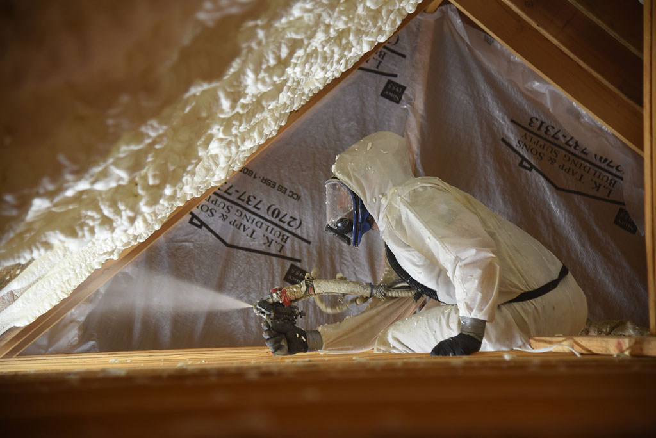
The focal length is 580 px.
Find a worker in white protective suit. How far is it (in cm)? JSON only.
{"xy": [438, 266], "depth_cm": 178.1}
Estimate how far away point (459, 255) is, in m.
1.538
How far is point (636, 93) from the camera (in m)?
1.656
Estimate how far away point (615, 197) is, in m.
2.624
